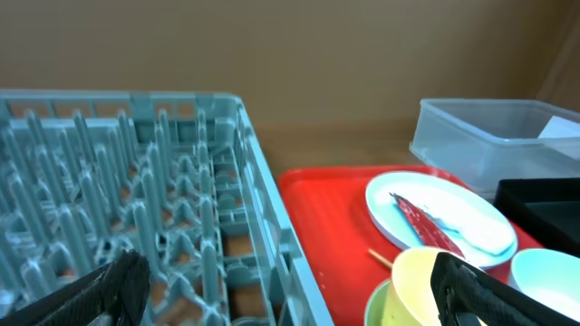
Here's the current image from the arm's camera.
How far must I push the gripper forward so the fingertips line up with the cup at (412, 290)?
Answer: Around 79 millimeters
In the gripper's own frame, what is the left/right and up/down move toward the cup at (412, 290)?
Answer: Right: 89 millimeters, down: 102 millimeters
